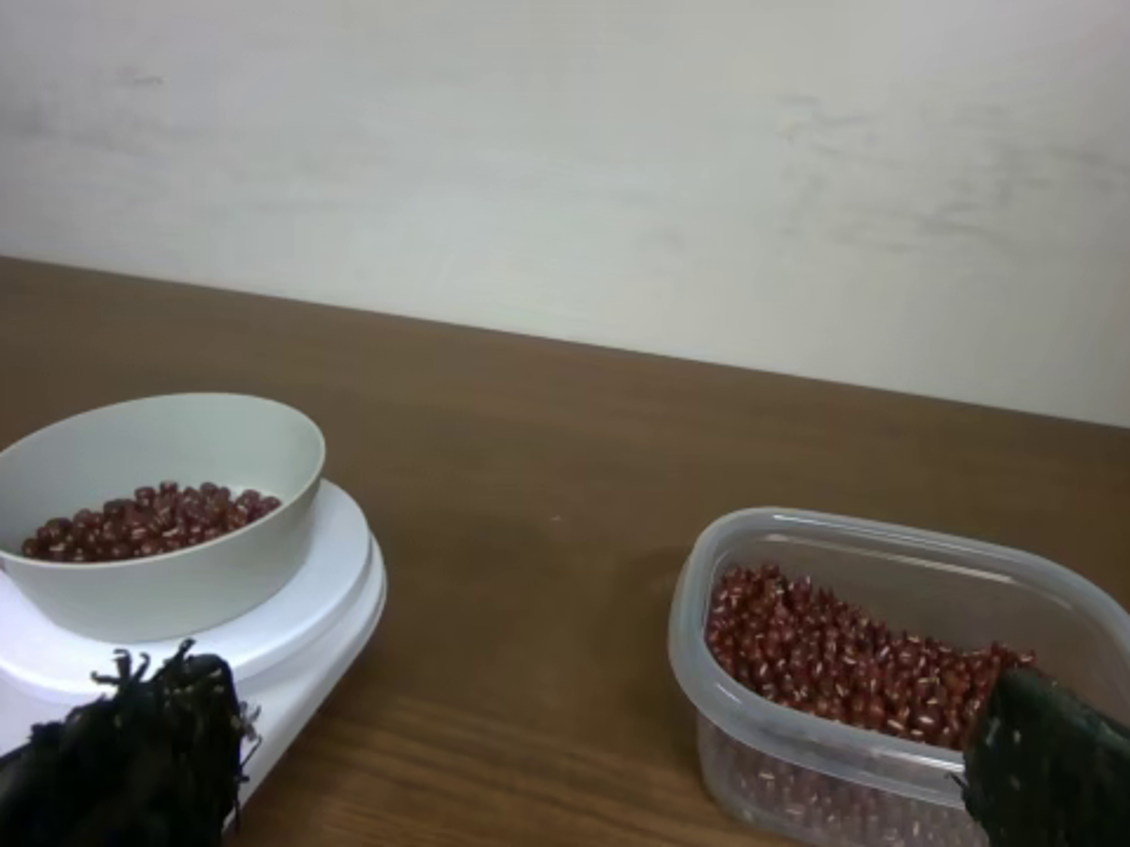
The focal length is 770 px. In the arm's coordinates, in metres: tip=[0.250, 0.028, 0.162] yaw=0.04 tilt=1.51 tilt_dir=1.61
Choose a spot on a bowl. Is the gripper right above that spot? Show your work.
Bowl: pixel (234, 438)
Spot straight below the gripper: below the picture
Gap right in the picture ≈ -0.168 m
Gap up in the picture ≈ 0.228 m
Picture right, in the arm's axes = (cos(yaw), sin(yaw)) = (cos(0.04), sin(0.04)) = (0.999, 0.040)
Picture up, in the arm's axes = (-sin(yaw), cos(yaw)) = (-0.040, 0.999)
Move = gap right × picture right + gap up × picture up = -0.168 × (0.999, 0.040) + 0.228 × (-0.040, 0.999) = (-0.177, 0.221) m
New position = tip + move = (0.250, 0.028) + (-0.177, 0.221) = (0.073, 0.249) m
Length of the move = √((-0.177)² + 0.221²) = 0.283 m
Lined up (within 0.02 m)? 0.283 ≥ 0.02, so no
